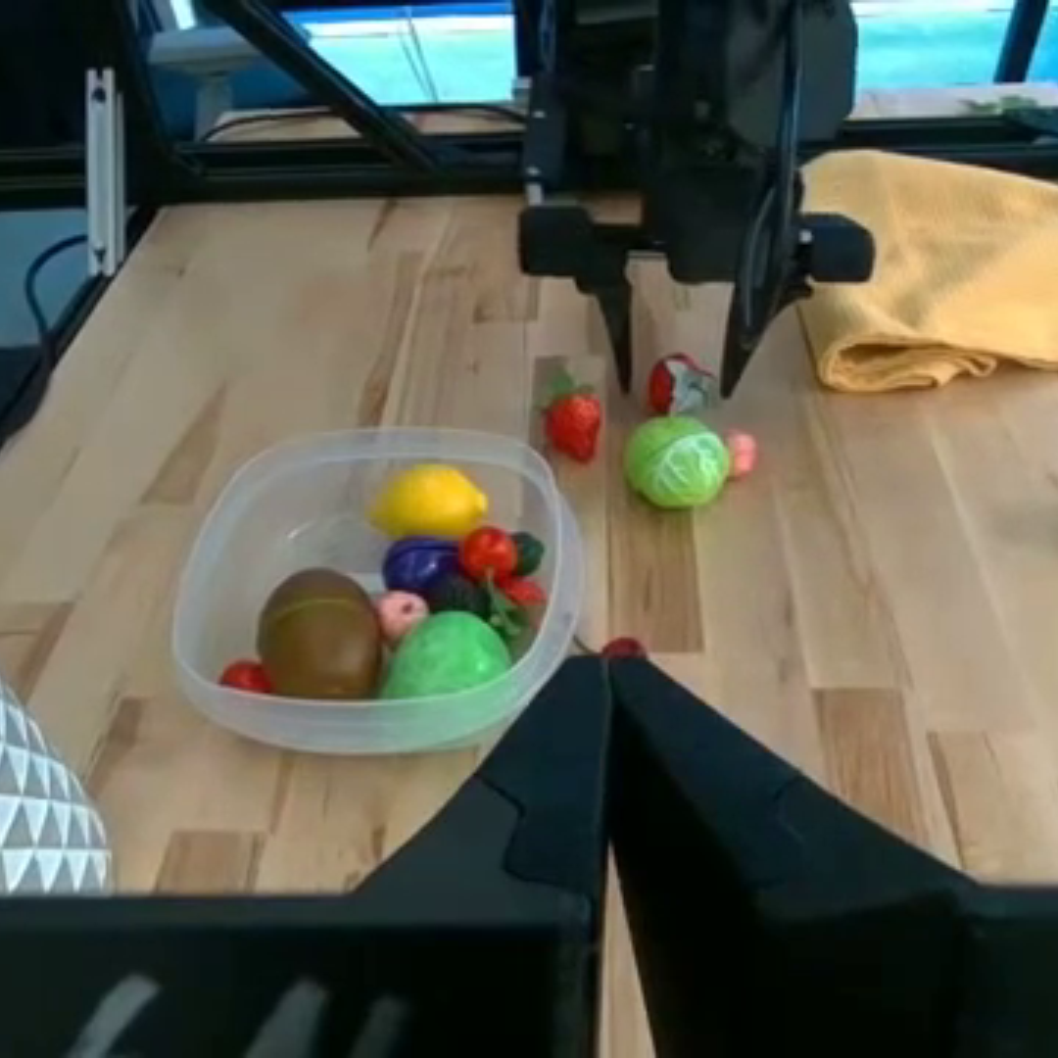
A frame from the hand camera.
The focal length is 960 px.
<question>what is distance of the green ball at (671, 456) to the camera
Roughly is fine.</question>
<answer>Roughly 47 cm</answer>
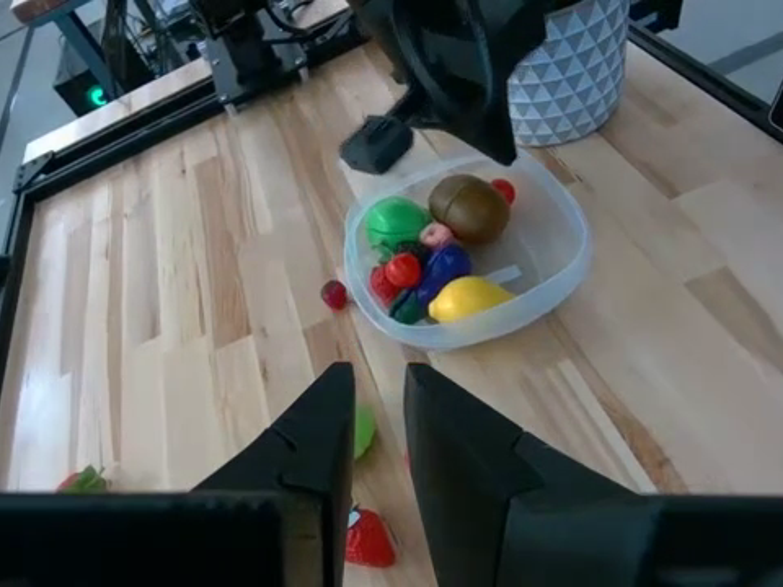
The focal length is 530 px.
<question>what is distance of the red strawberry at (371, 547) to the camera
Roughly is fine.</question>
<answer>Roughly 31 cm</answer>
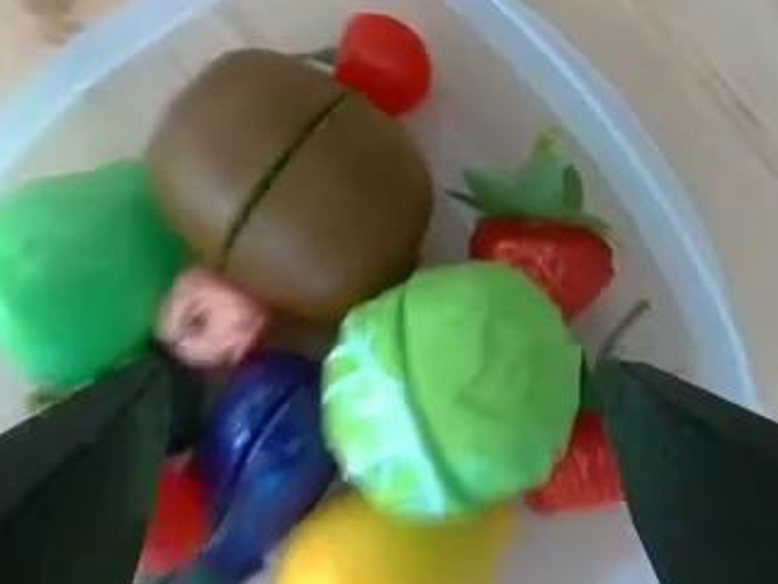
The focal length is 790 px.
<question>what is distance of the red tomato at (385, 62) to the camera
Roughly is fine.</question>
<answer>Roughly 18 cm</answer>
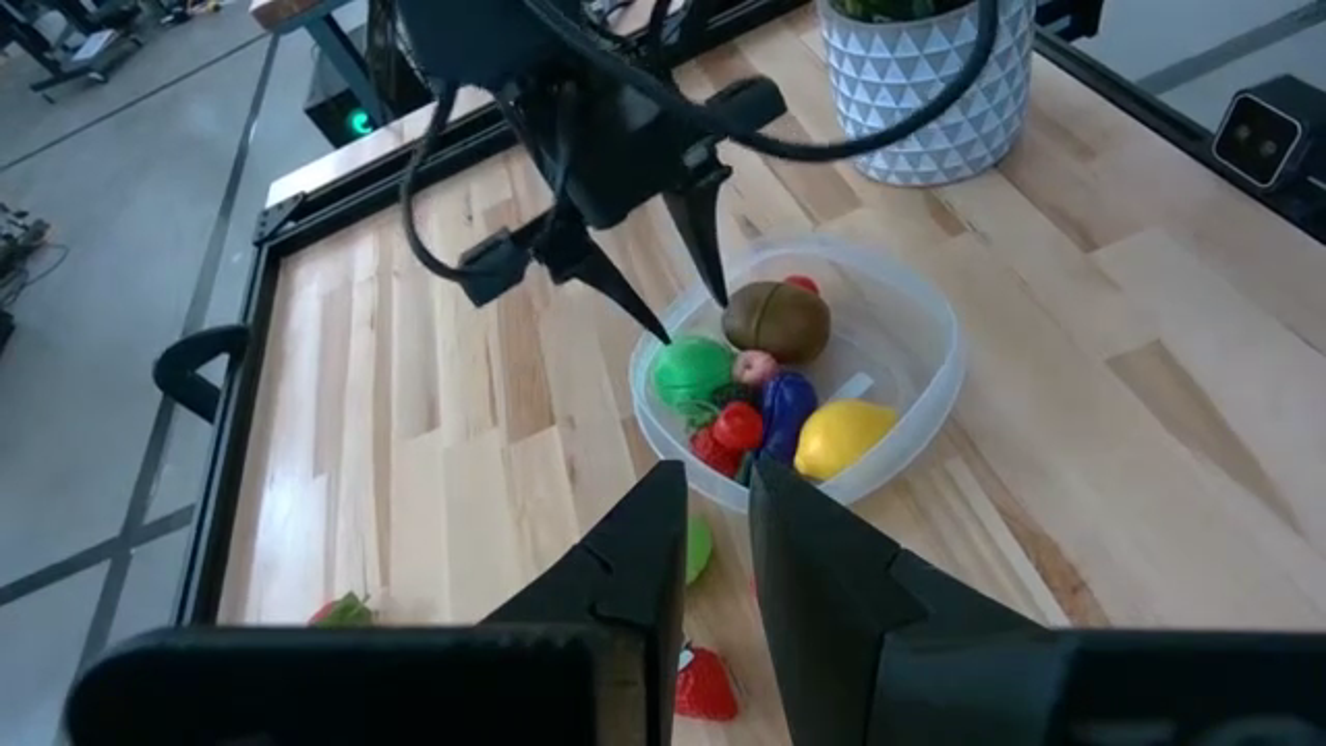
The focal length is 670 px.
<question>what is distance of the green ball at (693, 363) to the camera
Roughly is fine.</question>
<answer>Roughly 38 cm</answer>
